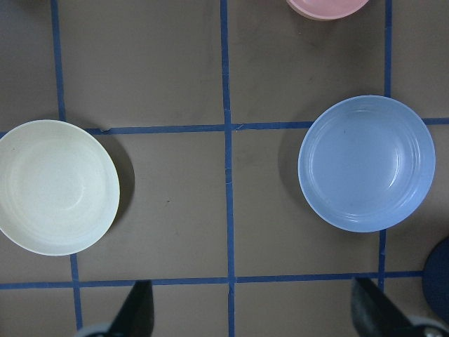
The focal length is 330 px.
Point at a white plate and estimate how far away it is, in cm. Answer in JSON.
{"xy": [57, 185], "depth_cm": 49.5}
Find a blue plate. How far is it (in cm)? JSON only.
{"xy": [365, 162], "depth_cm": 49.3}
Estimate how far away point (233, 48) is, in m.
0.478
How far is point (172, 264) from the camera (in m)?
0.515
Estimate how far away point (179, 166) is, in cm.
49.8
